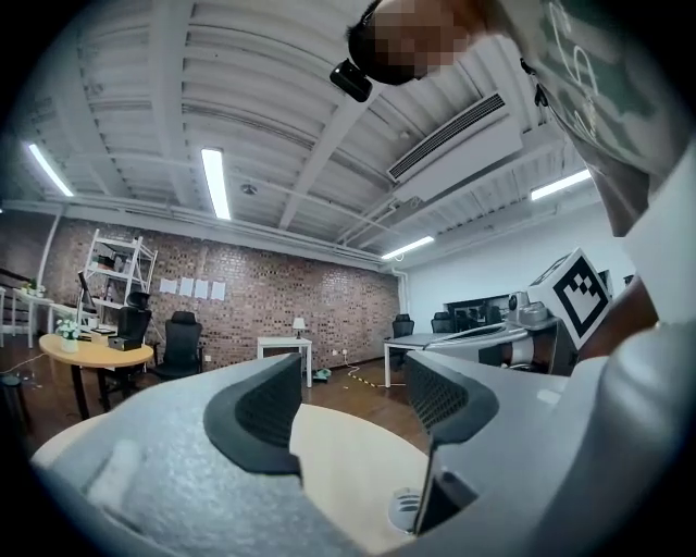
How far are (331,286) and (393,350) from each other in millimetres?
1920

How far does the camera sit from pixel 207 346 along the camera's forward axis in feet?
6.592

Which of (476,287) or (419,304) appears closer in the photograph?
(476,287)

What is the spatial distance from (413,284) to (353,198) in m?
3.010

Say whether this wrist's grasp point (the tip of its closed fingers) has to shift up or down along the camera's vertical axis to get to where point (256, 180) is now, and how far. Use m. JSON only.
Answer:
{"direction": "up", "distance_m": 1.100}

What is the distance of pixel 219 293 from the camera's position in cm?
231.3

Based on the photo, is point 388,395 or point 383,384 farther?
point 383,384

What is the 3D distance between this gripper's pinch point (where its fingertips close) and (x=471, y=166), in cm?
221.0

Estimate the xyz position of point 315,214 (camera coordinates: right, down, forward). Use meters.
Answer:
(-0.645, -1.084, 2.870)

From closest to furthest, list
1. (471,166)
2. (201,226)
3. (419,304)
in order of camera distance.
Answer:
(471,166), (201,226), (419,304)

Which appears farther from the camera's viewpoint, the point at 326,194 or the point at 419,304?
the point at 419,304

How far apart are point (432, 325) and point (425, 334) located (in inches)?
24.49

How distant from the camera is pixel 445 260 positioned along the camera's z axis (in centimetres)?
379.0

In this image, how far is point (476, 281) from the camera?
3121 mm

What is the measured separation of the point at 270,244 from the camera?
9.686ft

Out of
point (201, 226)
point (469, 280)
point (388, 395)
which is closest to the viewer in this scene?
point (388, 395)

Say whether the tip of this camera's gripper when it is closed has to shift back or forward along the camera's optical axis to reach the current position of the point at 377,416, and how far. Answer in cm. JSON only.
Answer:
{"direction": "forward", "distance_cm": 140.5}

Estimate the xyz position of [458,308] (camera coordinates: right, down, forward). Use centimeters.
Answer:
(261.0, 84.0, 355.4)

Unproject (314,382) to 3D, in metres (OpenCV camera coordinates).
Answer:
(-0.629, 1.877, 2.507)

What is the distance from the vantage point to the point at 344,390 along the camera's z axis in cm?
224.1

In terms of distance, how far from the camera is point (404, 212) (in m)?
2.605

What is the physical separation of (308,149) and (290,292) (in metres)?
2.395

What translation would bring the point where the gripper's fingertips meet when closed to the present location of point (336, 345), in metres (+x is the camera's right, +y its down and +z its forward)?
(-0.319, 1.468, 3.215)

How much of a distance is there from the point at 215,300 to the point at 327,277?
7.235ft

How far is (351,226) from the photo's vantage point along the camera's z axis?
3084mm

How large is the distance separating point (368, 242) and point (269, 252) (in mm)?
1987

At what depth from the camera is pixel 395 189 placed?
1932 millimetres
